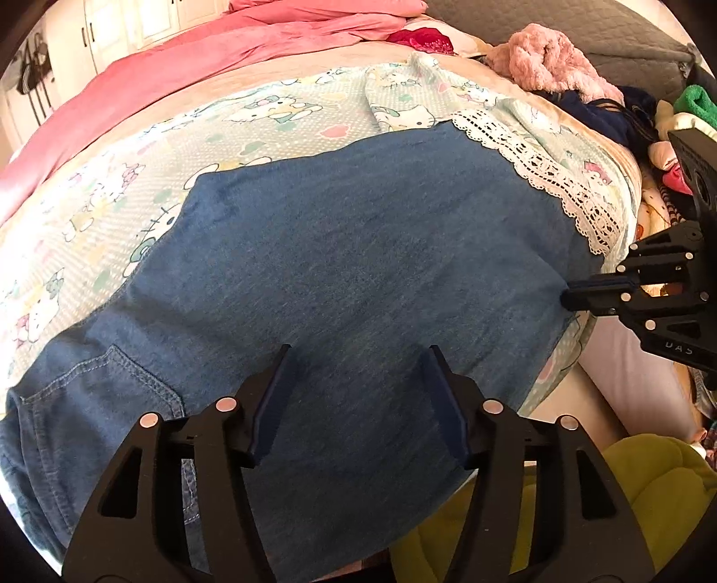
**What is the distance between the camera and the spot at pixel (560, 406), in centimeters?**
About 50.1 centimetres.

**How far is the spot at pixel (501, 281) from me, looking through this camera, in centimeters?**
Approximately 14.0 centimetres.

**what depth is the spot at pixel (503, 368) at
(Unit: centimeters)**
11.9 centimetres or so.

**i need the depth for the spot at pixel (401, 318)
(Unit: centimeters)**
12.7 centimetres from the camera.

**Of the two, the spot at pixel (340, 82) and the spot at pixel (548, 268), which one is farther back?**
I think the spot at pixel (340, 82).

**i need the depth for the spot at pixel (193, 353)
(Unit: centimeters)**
11.2 centimetres, roughly.

